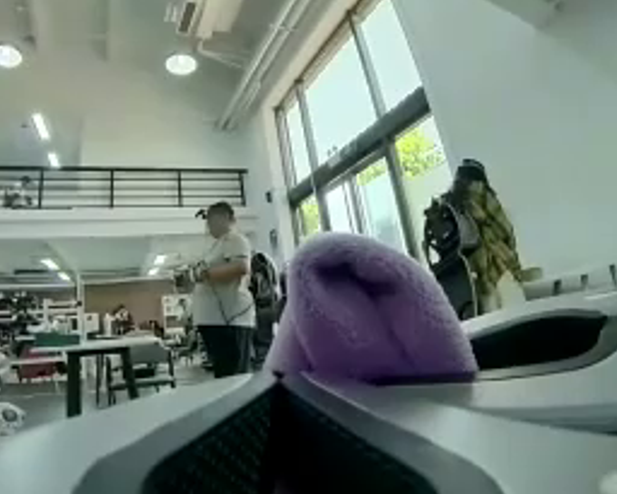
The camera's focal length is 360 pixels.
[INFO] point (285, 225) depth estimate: 6321 mm.
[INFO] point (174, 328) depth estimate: 6914 mm.
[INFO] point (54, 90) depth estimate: 5560 mm.
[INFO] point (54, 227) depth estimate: 5267 mm.
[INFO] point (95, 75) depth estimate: 5921 mm.
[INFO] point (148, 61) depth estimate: 6197 mm.
